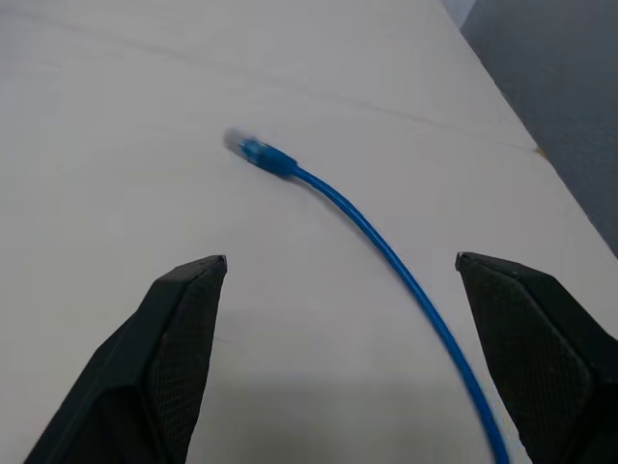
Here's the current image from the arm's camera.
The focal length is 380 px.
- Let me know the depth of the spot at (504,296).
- 3.1 in.
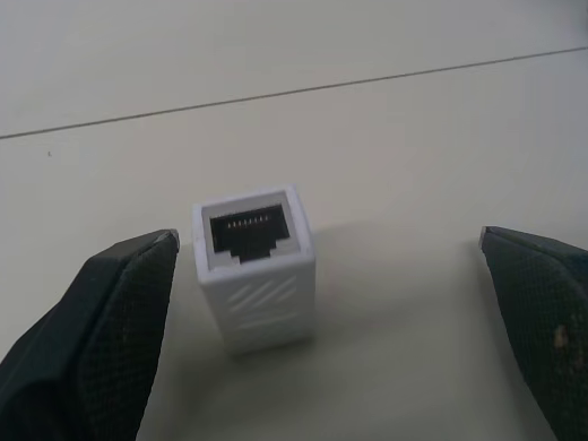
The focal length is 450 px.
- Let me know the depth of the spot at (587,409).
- 2.5 in.
